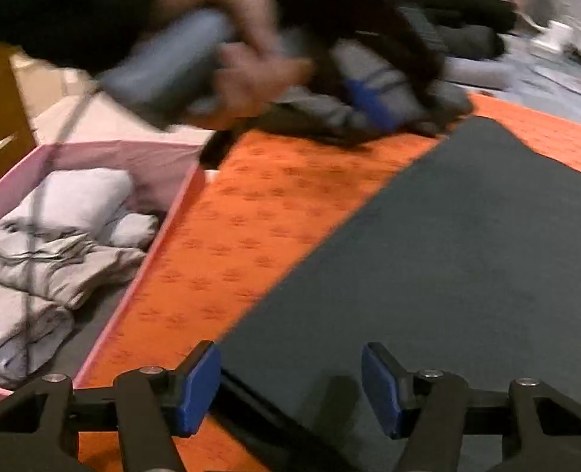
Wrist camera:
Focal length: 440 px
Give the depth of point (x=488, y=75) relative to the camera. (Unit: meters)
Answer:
0.535
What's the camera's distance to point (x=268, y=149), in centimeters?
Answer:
36.6
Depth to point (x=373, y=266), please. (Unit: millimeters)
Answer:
243
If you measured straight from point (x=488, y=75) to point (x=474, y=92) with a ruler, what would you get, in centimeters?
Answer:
3.6
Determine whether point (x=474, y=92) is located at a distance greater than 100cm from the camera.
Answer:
no
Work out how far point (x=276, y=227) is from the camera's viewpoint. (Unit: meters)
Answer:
0.289
